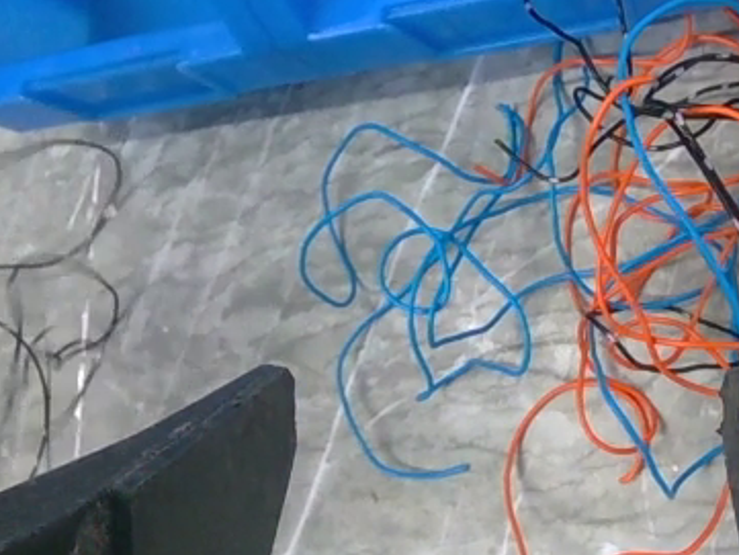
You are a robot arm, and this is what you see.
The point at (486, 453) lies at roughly 30.2 centimeters from the camera.
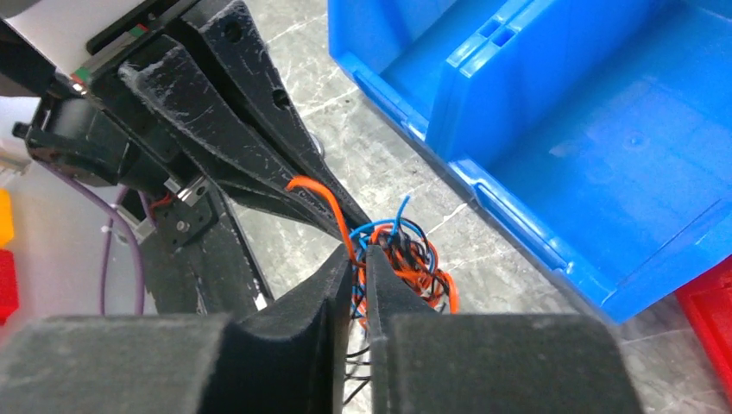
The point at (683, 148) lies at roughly 25.6 centimeters from the camera.
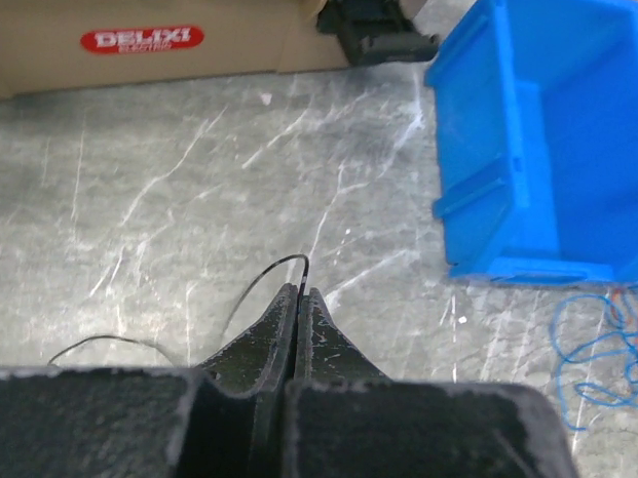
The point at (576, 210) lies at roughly 41.4 centimeters from the camera.
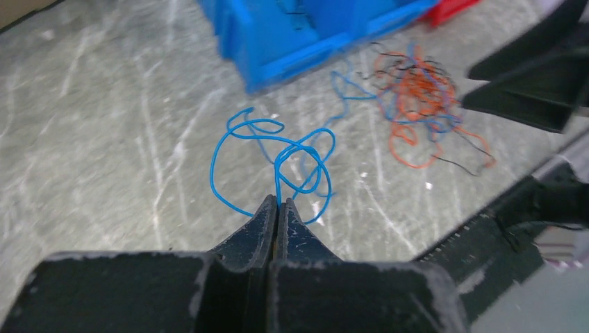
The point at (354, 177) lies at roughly 40.1 centimeters from the camera.
